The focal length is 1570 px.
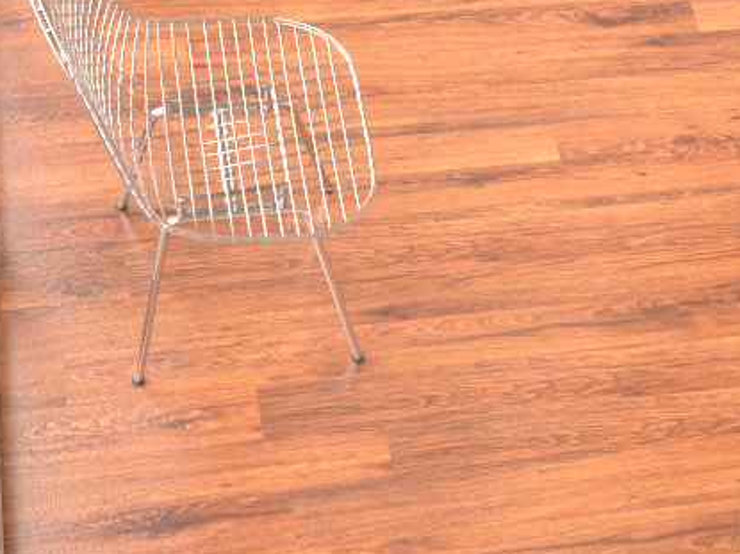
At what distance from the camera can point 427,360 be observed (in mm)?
3225

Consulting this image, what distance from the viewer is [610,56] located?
376 cm

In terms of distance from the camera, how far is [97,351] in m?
3.21

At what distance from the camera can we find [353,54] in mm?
3733

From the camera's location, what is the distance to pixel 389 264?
3.37 m

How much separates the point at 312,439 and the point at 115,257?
23.8 inches

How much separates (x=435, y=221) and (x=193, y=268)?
53 cm

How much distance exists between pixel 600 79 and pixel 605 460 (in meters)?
1.03

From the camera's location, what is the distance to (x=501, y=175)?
353 centimetres

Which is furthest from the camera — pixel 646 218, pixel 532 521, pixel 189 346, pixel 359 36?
pixel 359 36

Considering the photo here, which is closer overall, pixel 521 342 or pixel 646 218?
pixel 521 342

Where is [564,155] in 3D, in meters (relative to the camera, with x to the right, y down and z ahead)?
(0.44, -0.27, 3.57)

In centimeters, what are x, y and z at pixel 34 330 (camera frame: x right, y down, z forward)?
(-68, 11, 324)

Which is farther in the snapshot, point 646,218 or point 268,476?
point 646,218

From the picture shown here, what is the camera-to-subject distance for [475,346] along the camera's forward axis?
325cm

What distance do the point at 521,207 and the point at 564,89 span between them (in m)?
0.37

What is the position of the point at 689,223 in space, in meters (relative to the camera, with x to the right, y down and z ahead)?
(0.70, -0.12, 3.47)

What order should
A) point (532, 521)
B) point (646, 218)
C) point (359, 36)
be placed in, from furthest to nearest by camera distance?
point (359, 36)
point (646, 218)
point (532, 521)

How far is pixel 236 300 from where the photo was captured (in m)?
3.30

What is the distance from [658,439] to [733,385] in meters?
0.22

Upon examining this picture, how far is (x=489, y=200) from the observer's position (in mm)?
3486

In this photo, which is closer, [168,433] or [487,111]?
[168,433]

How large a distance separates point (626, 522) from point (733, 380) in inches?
16.6
